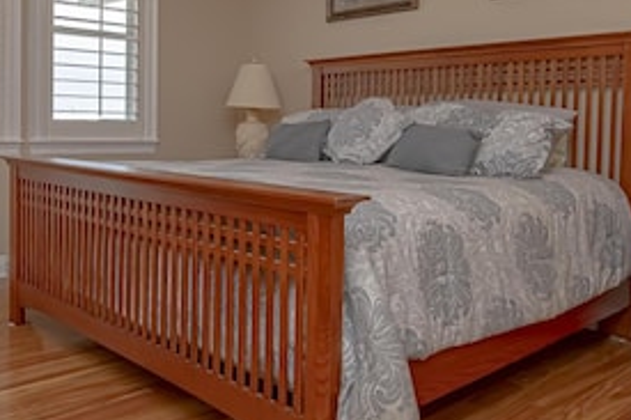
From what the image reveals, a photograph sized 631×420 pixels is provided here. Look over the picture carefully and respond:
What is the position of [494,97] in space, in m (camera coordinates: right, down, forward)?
(0.94, -0.62, 3.67)

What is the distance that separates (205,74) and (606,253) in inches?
120

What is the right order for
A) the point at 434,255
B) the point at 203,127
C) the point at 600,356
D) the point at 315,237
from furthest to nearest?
1. the point at 203,127
2. the point at 600,356
3. the point at 434,255
4. the point at 315,237

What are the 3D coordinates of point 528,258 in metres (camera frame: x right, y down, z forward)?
(0.71, 0.15, 2.42)

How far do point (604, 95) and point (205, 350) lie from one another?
2371 millimetres

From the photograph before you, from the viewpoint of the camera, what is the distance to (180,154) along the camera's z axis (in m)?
4.83

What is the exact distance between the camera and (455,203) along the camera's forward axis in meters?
2.16

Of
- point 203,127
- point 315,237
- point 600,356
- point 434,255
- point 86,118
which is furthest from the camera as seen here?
point 203,127

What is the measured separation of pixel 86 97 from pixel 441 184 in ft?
8.87

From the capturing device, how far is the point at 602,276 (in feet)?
9.50

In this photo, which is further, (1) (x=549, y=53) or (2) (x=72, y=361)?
(1) (x=549, y=53)

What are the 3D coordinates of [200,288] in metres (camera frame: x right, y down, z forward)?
(-0.36, 0.23, 1.99)

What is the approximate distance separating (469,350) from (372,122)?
153 cm

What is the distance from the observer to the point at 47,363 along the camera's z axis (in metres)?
2.54

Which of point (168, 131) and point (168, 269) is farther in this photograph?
point (168, 131)

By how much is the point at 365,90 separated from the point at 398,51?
1.08 ft

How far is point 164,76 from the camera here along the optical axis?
15.1 ft

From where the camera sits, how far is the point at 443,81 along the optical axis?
3.87 metres

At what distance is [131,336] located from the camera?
2.32 meters

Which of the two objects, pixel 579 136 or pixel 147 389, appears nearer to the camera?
pixel 147 389

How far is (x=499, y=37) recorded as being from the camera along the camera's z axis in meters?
3.69

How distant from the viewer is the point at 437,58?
386 cm

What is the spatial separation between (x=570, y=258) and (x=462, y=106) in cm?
104
